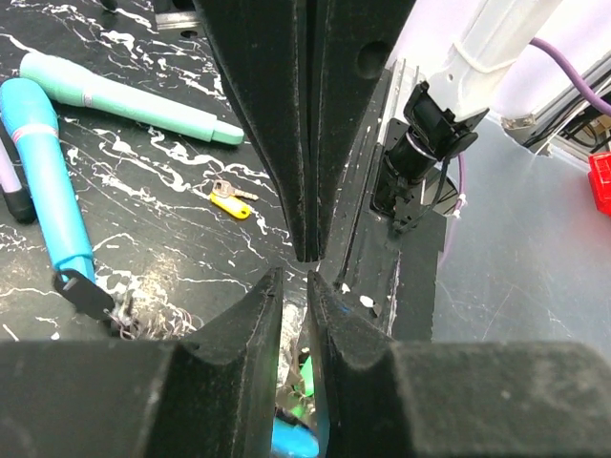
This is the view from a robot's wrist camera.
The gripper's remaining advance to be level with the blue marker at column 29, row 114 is 22.6 cm.
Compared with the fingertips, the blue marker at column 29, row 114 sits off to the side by 25.3 cm to the left.
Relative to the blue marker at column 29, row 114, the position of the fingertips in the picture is lower.
